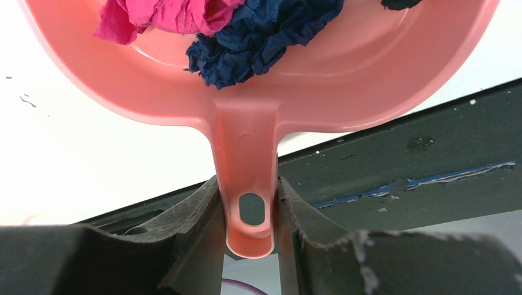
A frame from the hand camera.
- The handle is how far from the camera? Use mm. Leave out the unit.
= 109
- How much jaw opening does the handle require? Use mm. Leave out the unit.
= 25
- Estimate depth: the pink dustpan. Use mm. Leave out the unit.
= 114
